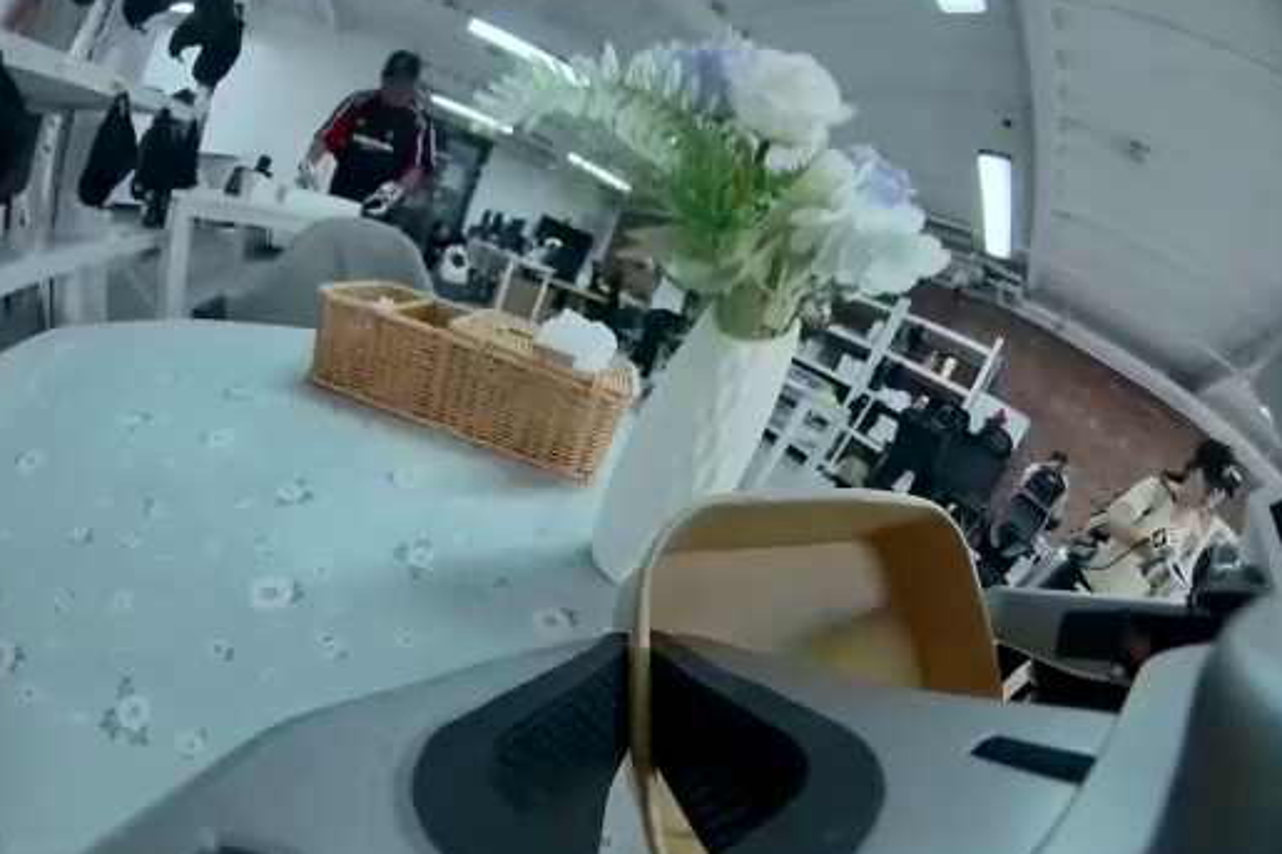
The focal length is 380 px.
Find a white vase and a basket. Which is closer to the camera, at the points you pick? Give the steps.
White vase: at (693, 441), depth ≈ 20.6 cm
Basket: at (471, 374), depth ≈ 30.4 cm
Compare the depths: 20.6 < 30.4
Closer: white vase
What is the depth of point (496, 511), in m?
0.26
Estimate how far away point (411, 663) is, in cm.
14.6
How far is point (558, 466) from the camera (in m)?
0.35
